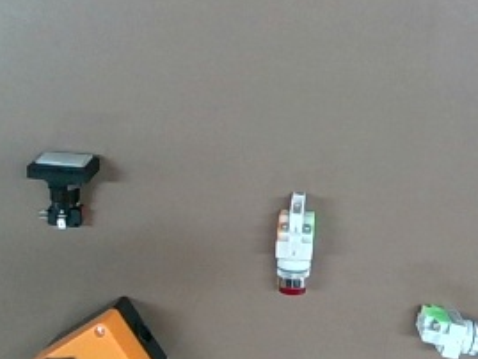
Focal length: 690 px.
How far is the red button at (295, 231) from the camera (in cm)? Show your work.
True size ~ 8.4 cm
Edge pixels: (291, 294), (298, 193)
Size in the image = sqrt((298 - 291)**2 + (294 - 193)**2) = 101 px
Depth = focal length * true size / size in the image = 690 * 8.4 / 101 = 57.4 cm
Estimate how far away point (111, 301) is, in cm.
60.4
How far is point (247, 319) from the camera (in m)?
0.607
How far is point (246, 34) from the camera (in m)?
0.583
